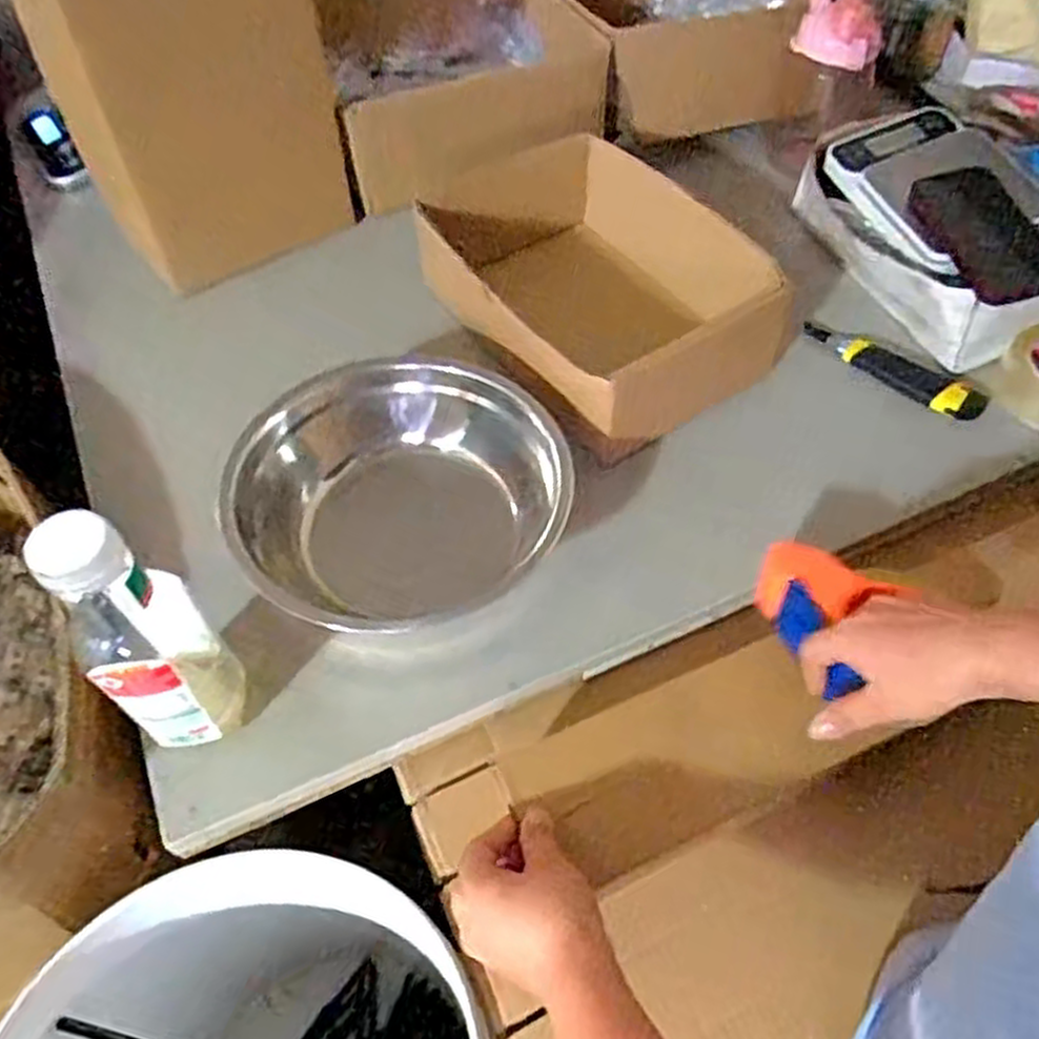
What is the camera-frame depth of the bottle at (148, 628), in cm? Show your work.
Edges: (53, 514), (214, 742)
True size across the view ≈ 16.5 cm
Apparent size = √((214 - 53)² + (742 - 514)²) = 279 px
Focal length ≈ 830 px
Distance = focal length · true size / apparent size = 830 · 16.5 / 279 = 49.1 cm
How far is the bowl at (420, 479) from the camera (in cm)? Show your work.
Edges: (218, 495), (576, 495)
True size across the view ≈ 28.7 cm
Apparent size = 576 - 218 = 358 px
Distance = focal length · true size / apparent size = 830 · 28.7 / 358 = 66.5 cm
